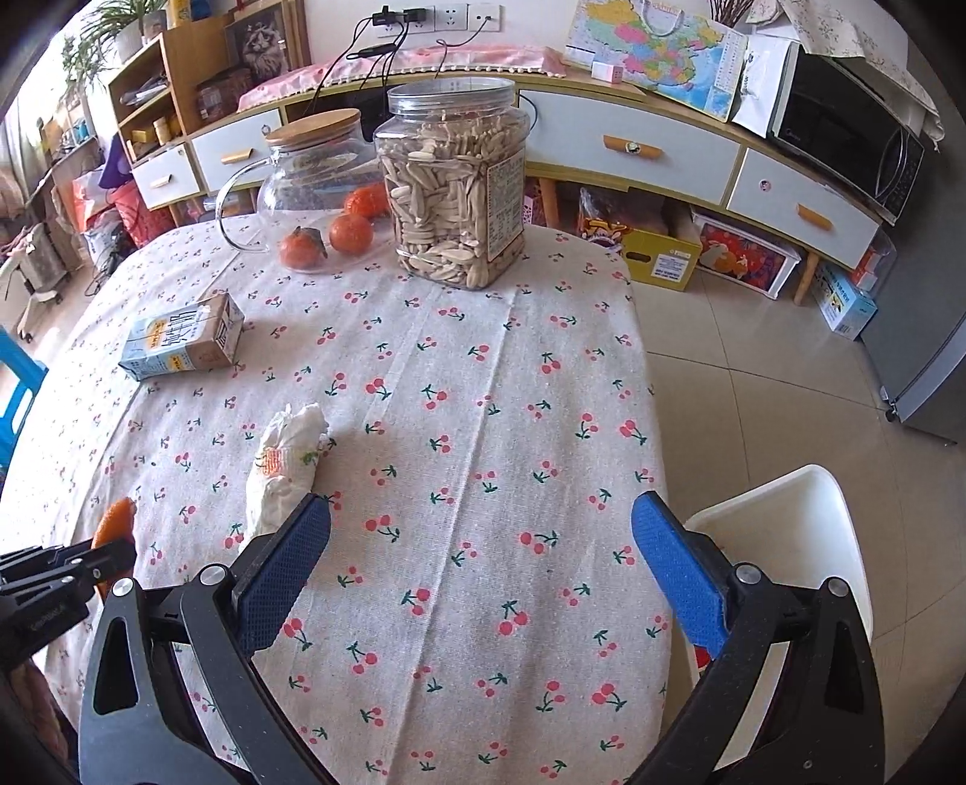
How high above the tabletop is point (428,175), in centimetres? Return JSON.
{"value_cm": 9.0}
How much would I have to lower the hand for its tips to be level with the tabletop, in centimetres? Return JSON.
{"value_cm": 6.0}
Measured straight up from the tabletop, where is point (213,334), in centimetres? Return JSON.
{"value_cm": 3.2}
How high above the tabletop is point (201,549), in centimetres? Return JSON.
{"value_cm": 0.0}
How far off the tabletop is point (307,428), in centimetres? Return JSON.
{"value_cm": 2.3}
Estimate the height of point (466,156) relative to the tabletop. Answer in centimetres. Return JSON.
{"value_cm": 10.7}
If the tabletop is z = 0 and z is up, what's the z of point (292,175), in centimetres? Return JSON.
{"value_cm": 9.1}
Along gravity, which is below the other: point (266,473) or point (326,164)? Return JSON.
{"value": "point (266,473)"}
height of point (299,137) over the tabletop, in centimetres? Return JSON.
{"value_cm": 12.3}
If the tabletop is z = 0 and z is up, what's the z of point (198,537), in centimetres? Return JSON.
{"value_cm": 0.0}
